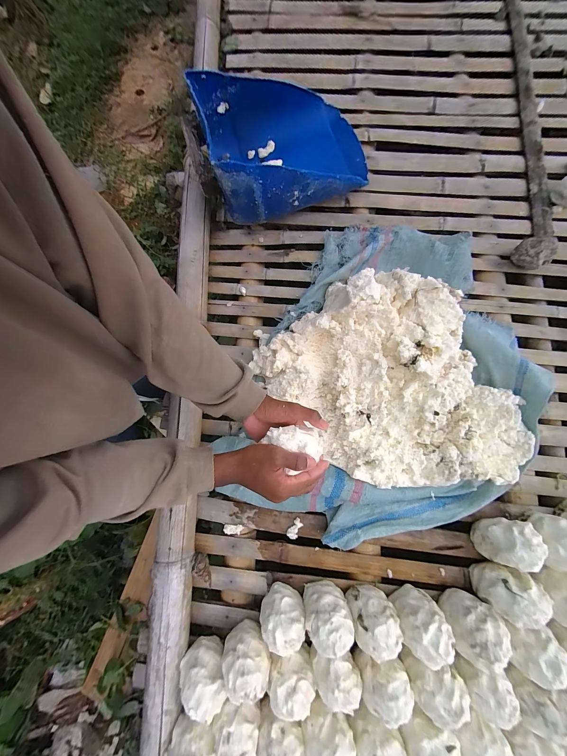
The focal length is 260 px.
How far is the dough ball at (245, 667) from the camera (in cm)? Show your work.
Endpoints: (244, 619), (248, 703)
Physical size ≈ 14.9 cm
Apparent size = √((248 - 244)² + (703 - 619)²) = 84 px
Depth = focal length × physical size / apparent size = 260 × 14.9 / 84 = 46.1 cm
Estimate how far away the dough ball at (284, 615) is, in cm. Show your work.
Endpoints: (276, 581), (287, 656)
Physical size ≈ 14.4 cm
Apparent size = √((287 - 276)² + (656 - 581)²) = 76 px
Depth = focal length × physical size / apparent size = 260 × 14.4 / 76 = 49.3 cm
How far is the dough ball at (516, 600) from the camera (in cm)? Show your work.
Endpoints: (475, 564), (546, 624)
Physical size ≈ 17.5 cm
Apparent size = √((546 - 475)² + (624 - 564)²) = 93 px
Depth = focal length × physical size / apparent size = 260 × 17.5 / 93 = 48.9 cm
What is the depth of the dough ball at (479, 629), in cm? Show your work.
Endpoints: (458, 589), (490, 669)
Physical size ≈ 15.9 cm
Apparent size = √((490 - 458)² + (669 - 589)²) = 86 px
Depth = focal length × physical size / apparent size = 260 × 15.9 / 86 = 48.1 cm
